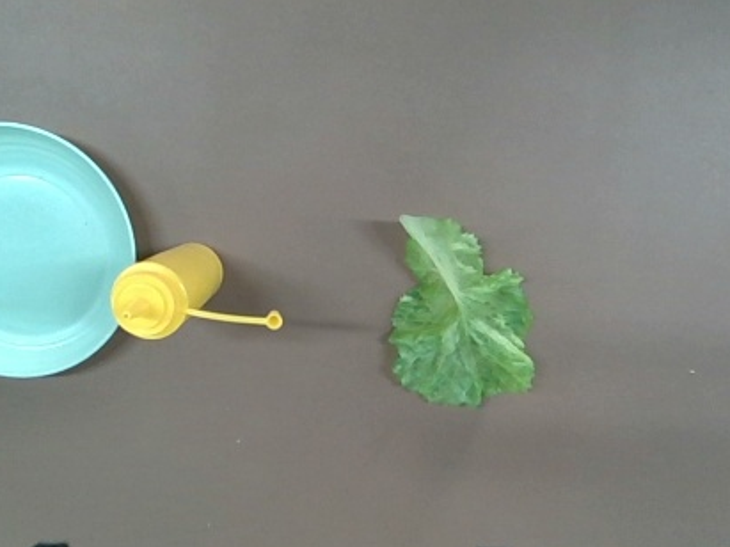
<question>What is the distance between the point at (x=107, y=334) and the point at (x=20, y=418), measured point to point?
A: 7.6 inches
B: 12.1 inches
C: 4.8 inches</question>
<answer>C</answer>
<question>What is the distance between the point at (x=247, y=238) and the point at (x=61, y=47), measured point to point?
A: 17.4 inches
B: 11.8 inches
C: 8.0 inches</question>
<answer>C</answer>
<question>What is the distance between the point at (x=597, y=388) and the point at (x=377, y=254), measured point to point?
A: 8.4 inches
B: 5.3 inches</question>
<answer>A</answer>
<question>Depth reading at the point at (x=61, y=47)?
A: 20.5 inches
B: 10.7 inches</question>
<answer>A</answer>
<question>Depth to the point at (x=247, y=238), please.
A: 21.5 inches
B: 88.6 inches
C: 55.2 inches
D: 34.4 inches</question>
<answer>A</answer>
